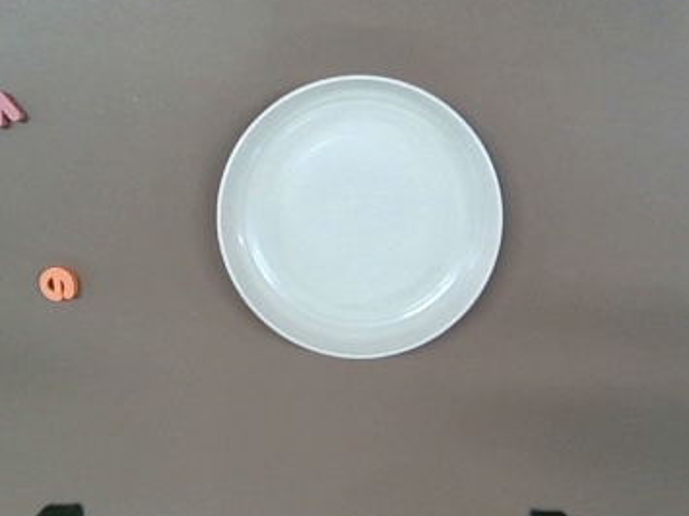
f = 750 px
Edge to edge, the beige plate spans 20.0 cm.
